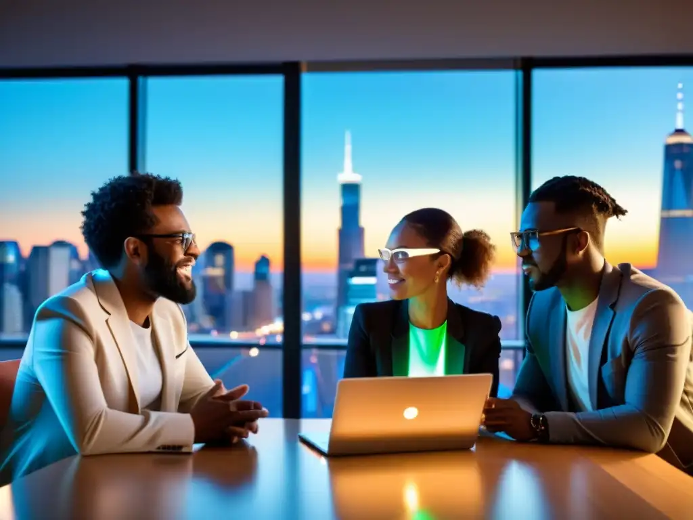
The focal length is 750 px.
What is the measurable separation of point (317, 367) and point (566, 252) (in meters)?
2.80

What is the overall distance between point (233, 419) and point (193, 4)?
2.63 metres

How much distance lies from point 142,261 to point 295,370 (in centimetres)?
268

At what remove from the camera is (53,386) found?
206cm

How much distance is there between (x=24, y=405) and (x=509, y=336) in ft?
11.4

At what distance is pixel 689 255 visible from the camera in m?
4.97

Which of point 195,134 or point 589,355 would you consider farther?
point 195,134

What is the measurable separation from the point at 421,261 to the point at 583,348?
0.66 m

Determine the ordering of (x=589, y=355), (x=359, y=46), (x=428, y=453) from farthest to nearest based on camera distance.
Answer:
(x=359, y=46)
(x=589, y=355)
(x=428, y=453)

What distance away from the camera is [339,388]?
1857mm

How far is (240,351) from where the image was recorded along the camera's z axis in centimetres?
512

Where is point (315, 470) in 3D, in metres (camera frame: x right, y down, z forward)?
(-0.08, 0.52, 1.85)

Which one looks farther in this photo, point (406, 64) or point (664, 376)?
point (406, 64)

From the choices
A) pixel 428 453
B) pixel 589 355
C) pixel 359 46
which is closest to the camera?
pixel 428 453

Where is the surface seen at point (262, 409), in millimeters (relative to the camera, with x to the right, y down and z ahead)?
(-242, 434, 2162)

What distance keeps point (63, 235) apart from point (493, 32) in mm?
3184

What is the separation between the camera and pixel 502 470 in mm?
1854

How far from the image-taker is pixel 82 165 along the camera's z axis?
5203 mm

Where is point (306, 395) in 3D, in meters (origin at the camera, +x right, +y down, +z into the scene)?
(-0.28, 0.93, 5.12)

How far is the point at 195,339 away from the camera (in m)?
5.12

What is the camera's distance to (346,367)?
9.53 feet

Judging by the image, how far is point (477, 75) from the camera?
501 centimetres
